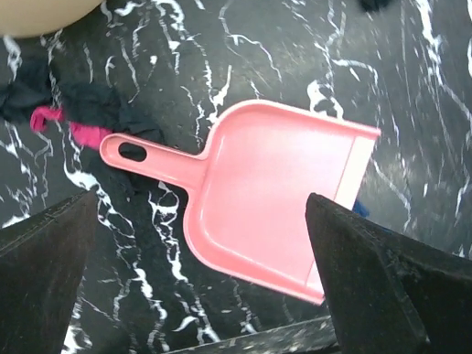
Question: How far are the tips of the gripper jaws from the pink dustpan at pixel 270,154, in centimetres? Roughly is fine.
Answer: 17 cm

